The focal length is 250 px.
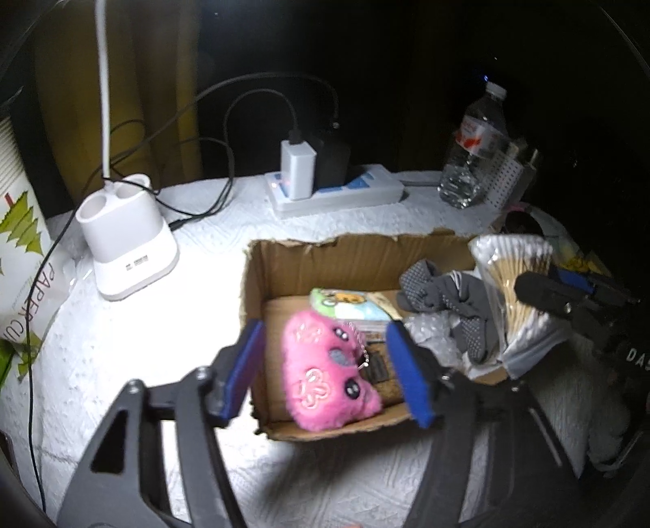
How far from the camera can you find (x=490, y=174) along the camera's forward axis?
38.0cm

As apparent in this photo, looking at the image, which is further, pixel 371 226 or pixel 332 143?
pixel 371 226

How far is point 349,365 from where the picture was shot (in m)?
0.128

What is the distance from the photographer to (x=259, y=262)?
0.578ft

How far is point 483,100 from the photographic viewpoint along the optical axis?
251 millimetres

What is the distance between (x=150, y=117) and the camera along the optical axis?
0.285m

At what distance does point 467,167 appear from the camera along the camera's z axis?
32.1cm

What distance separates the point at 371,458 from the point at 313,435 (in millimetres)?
87

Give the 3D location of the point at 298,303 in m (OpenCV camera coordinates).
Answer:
(-0.021, 0.036, 0.212)

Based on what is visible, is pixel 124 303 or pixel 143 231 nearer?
pixel 124 303

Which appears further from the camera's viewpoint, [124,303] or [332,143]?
[332,143]

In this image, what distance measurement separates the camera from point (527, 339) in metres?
0.105

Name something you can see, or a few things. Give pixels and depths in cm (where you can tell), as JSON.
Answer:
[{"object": "paper cup sleeve", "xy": [20, 244]}, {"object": "small colourful packet", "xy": [349, 305], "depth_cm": 17.7}, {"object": "torn cardboard box", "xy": [280, 260], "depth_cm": 18.5}, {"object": "pink plush toy", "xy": [325, 370], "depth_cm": 11.8}]

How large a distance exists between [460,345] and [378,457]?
0.121m

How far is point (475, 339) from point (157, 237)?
12.96 inches

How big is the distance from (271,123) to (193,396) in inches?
18.15

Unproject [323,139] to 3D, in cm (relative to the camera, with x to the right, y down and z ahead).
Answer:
(0.1, -13.8, 25.5)

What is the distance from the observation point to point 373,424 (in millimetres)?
101
